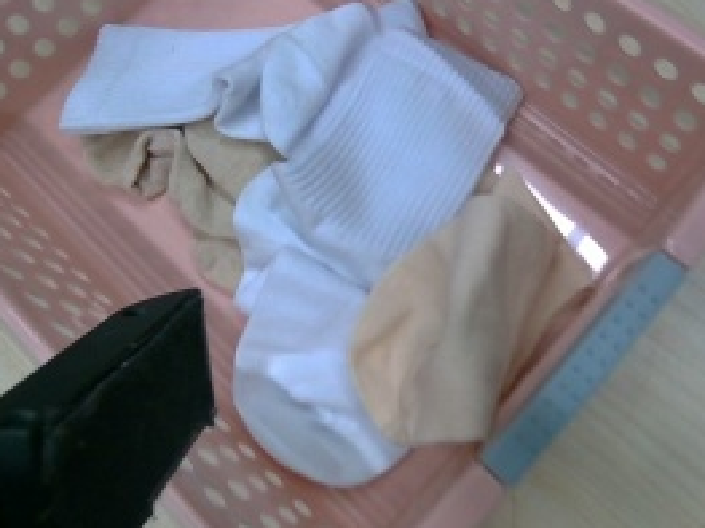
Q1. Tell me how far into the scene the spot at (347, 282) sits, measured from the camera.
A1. Depth: 23.6 centimetres.

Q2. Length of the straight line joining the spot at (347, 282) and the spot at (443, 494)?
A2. About 10.2 centimetres, straight-line.

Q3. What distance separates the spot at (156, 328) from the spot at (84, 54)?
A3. Roughly 28.2 centimetres.

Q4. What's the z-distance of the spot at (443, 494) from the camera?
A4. 15.5 centimetres or so.

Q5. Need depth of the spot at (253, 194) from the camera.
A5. Estimated at 24.5 centimetres.

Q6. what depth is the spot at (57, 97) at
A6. Depth: 31.4 centimetres.

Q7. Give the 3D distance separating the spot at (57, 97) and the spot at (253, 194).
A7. Somewhere around 13.8 centimetres.

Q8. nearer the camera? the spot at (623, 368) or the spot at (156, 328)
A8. Pretty sure it's the spot at (156, 328).

